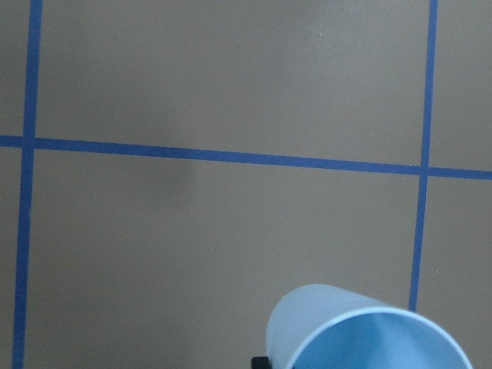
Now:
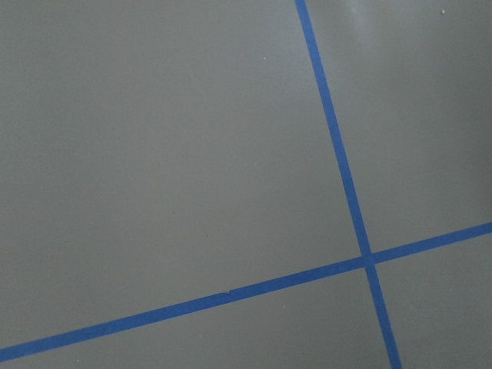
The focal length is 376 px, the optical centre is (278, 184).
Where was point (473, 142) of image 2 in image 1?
[198, 63]
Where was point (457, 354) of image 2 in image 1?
[95, 260]
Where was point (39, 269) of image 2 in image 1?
out of view
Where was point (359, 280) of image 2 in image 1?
[13, 158]
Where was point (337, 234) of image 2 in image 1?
[2, 107]
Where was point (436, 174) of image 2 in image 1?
[139, 82]
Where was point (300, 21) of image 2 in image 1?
out of view
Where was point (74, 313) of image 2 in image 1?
out of view
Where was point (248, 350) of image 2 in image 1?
out of view
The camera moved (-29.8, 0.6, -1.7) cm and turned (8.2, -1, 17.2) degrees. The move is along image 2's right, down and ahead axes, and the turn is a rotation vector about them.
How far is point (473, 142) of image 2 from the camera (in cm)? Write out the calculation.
Match in image 1: (198, 63)
Lens distortion: small
With the camera's turn undone = (198, 63) rotated by (-8.2, 1, -17.2) degrees = (184, 146)
Shift in x = 184 - 473 = -289 px
Pixels from centre = 184 - 278 = -94 px
Depth = (focal length · move right - pixels from centre · move ahead) / shift = (376 · (-29.8) - (-94) · (-1.7)) / (-289) = (-11204.8 - 159.8) / (-289) = -11364.6 / (-289) = 39.3 cm
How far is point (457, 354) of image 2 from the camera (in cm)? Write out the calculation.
Match in image 1: (95, 260)
Lens distortion: small
With the camera's turn undone = (95, 260) rotated by (-8.2, 1, -17.2) degrees = (134, 369)
Shift in x = 134 - 457 = -323 px
Pixels from centre = 134 - 278 = -144 px
Depth = (focal length · move right - pixels from centre · move ahead) / shift = (376 · (-29.8) - (-144) · (-1.7)) / (-323) = (-11204.8 - 244.8) / (-323) = -11449.6 / (-323) = 35.4 cm
